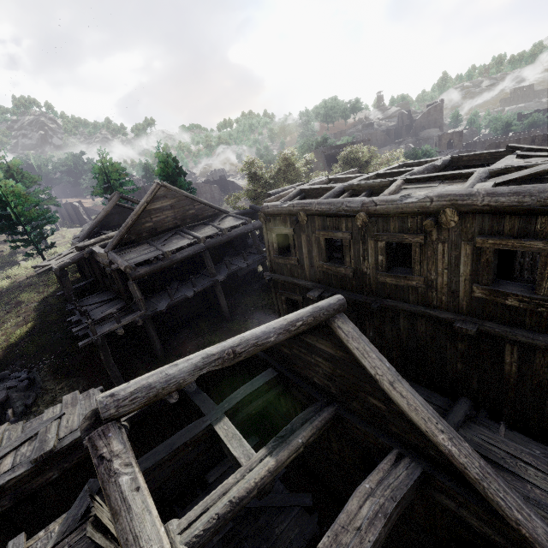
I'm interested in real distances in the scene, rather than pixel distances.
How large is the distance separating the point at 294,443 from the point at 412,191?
292 inches

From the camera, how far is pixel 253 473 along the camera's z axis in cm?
578

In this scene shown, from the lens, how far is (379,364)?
5688mm

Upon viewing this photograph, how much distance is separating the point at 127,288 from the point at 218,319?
5.92m

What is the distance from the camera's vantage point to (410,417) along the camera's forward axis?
205 inches

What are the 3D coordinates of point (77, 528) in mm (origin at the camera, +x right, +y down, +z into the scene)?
(-3606, 4674, 5027)

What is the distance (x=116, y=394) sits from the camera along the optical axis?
4.04 meters

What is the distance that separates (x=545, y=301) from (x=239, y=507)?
7.20m

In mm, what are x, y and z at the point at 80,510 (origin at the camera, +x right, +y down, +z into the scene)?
(-3884, 4762, 5512)

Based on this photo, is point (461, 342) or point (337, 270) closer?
point (461, 342)

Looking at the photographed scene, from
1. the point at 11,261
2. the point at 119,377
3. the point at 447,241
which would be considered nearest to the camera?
the point at 447,241

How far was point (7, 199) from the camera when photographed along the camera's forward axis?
2494 centimetres

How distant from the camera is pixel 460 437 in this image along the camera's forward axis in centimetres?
493

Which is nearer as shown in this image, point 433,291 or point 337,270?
point 433,291

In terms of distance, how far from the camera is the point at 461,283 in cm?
639

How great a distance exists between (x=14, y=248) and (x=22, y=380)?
17.8 m

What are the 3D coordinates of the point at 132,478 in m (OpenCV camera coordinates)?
(-1.84, 2.66, 3.57)

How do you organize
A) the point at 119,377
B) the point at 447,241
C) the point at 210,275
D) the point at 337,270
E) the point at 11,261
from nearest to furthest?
the point at 447,241 < the point at 337,270 < the point at 119,377 < the point at 210,275 < the point at 11,261

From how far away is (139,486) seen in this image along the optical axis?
3.55 metres

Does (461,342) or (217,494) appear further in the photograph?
(461,342)

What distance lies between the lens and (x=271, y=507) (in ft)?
31.3

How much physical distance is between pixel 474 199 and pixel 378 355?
3752mm

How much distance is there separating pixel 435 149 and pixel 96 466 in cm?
4115
